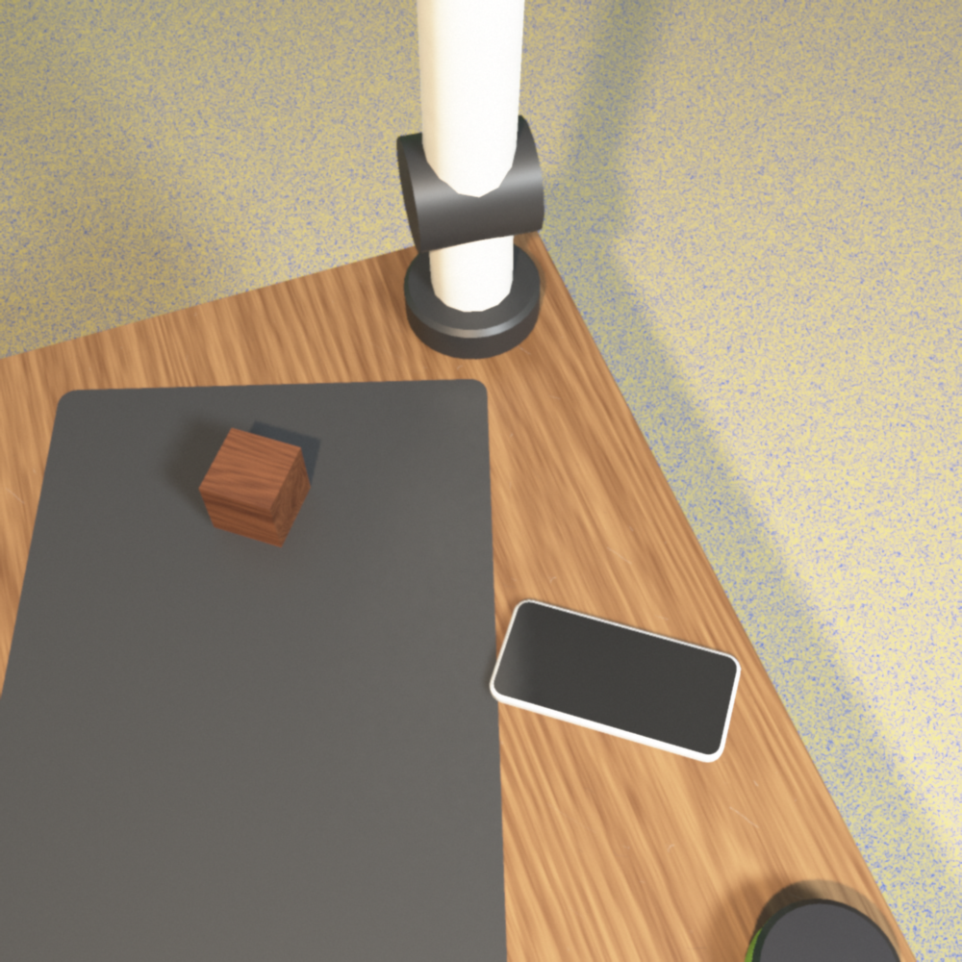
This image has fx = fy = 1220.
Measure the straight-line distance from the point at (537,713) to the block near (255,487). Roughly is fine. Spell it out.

Twenty-four centimetres

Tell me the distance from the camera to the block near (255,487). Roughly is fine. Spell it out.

Eighty-three centimetres

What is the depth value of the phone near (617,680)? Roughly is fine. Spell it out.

Eighty centimetres

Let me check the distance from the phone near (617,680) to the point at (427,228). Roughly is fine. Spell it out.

Thirty-three centimetres

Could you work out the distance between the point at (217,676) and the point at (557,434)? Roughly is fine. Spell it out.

Thirty centimetres

